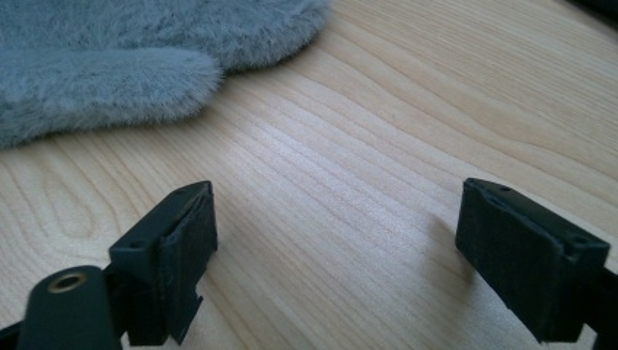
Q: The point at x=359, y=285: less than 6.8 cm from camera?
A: no
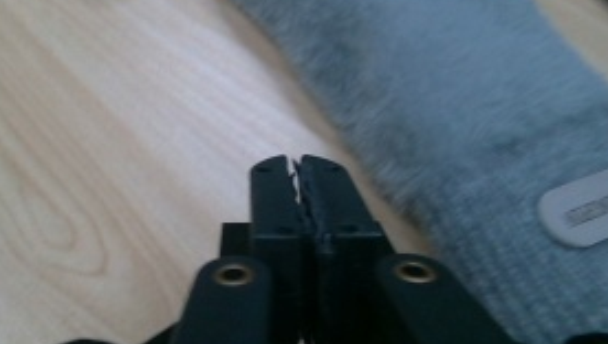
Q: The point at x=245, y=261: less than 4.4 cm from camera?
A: no
